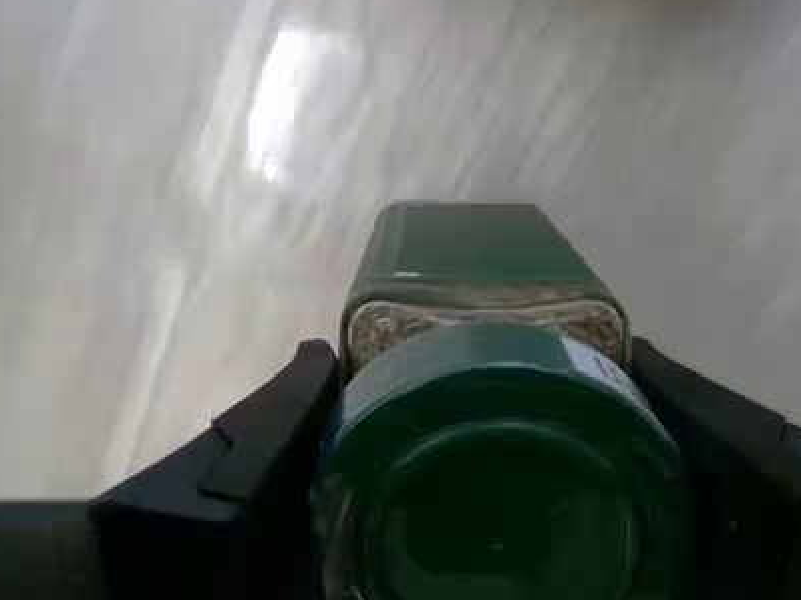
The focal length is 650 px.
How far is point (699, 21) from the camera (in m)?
0.22
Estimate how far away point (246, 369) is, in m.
0.23
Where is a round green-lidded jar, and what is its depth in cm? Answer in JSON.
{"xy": [502, 486], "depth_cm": 6.4}
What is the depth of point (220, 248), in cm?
22.9
